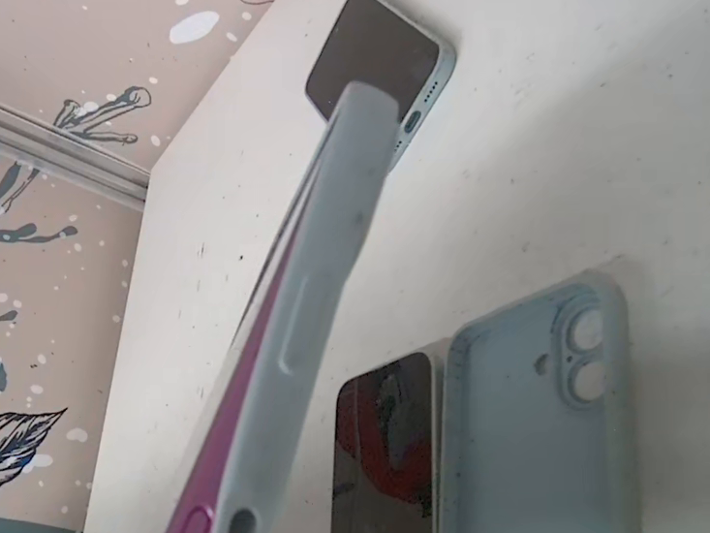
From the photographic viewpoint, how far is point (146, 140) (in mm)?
861

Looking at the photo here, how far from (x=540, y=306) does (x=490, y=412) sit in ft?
0.14

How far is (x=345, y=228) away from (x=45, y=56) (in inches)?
30.00

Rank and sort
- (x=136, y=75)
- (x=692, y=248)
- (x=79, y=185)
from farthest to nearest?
(x=79, y=185) → (x=136, y=75) → (x=692, y=248)

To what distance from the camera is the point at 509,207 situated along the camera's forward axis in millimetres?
315

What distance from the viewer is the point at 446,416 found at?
29.1 centimetres

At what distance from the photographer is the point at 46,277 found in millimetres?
814

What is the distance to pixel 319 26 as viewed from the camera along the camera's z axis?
0.56m

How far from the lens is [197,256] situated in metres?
0.63

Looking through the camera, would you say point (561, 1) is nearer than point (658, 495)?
No

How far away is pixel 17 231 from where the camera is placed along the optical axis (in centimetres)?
80.9

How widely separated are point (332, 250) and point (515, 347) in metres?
0.18

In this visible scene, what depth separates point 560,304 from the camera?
0.27 m

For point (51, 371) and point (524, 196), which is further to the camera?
point (51, 371)

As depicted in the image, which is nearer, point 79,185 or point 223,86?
point 223,86

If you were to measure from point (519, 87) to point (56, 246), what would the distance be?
2.253 ft

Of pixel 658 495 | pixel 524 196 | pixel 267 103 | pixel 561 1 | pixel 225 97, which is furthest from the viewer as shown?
pixel 225 97

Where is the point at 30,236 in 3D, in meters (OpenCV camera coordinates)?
(-0.432, -0.041, 0.818)

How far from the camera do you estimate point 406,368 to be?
31.4 cm

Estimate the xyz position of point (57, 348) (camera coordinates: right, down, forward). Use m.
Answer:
(-0.387, 0.096, 0.791)

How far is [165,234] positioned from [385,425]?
0.50 meters

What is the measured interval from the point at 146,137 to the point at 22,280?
24.0cm

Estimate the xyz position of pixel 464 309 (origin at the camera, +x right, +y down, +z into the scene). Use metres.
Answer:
(0.046, 0.020, 0.315)
